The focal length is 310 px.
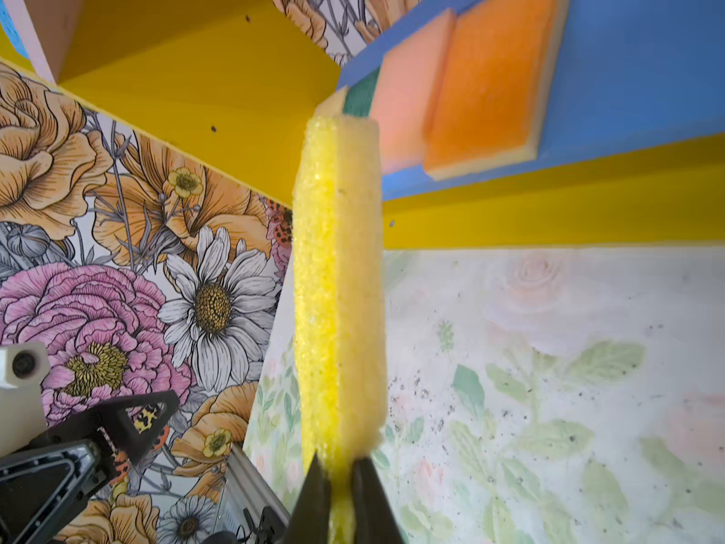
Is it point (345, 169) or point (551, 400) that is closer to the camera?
point (345, 169)

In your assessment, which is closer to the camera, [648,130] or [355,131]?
[355,131]

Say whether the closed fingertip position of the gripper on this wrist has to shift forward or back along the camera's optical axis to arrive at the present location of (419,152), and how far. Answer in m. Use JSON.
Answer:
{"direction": "forward", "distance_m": 0.150}

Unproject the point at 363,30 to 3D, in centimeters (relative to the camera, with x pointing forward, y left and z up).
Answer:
(52.3, 0.1, 37.0)

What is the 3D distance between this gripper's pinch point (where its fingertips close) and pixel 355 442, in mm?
23

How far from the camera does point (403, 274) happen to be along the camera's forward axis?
0.43 metres

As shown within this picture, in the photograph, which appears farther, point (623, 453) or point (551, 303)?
point (551, 303)

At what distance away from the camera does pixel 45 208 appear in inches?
18.87

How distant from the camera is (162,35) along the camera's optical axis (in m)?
0.30

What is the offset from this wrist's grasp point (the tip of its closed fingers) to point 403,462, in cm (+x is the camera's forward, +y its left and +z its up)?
(25.7, -5.5, -15.2)

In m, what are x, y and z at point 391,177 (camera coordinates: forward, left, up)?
(0.282, -0.025, 0.078)

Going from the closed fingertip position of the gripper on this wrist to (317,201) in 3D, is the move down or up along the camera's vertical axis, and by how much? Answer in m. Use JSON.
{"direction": "up", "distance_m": 0.073}

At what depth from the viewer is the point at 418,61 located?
0.25 metres

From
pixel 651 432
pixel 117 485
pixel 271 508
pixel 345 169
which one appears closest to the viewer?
pixel 345 169

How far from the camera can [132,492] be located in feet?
1.79

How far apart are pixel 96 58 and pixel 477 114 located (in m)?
0.33

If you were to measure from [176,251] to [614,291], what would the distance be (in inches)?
26.97

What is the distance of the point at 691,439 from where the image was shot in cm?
20.8

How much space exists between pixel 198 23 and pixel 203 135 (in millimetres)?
106

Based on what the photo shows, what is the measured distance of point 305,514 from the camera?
61 mm

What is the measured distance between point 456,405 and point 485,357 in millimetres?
57

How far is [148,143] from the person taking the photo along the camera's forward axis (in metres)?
0.58

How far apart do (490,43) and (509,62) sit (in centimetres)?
2.7

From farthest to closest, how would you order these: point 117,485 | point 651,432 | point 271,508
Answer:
point 117,485
point 271,508
point 651,432

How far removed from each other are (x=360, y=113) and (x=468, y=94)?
0.13 m

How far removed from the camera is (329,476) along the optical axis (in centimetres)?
7.4

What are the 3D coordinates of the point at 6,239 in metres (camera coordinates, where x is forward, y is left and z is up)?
(0.449, 0.572, 0.050)
